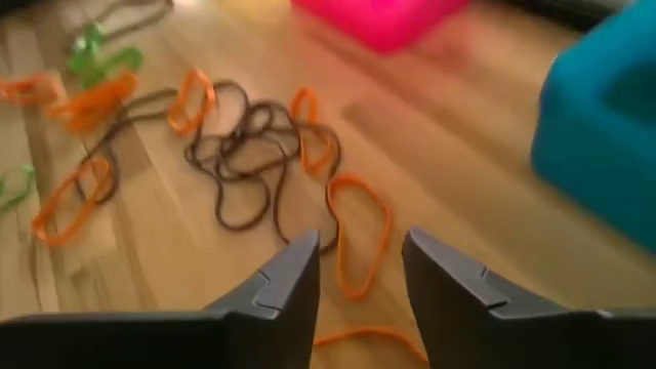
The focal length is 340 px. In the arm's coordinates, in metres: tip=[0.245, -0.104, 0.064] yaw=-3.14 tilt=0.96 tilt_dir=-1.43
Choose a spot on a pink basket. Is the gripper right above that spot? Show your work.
Pink basket: pixel (385, 24)
Spot straight below the gripper: (383, 303)
Offset right in the image ≈ 0.019 m
Offset up in the image ≈ 0.213 m
Image right, in the arm's axes = (cos(yaw), sin(yaw)) = (cos(-3.14), sin(-3.14)) = (-1.000, -0.002)
Image up, in the arm's axes = (-sin(yaw), cos(yaw)) = (0.002, -1.000)
Move = offset right × image right + offset up × image up = 0.019 × (-1.000, -0.002) + 0.213 × (0.002, -1.000) = (-0.019, -0.213) m
Target = tip + move = (0.245, -0.104) + (-0.019, -0.213) = (0.226, -0.317) m
Length of the move = √((-0.019)² + (-0.213)²) = 0.214 m
Lined up (within 0.02 m)? 0.214 ≥ 0.02, so no
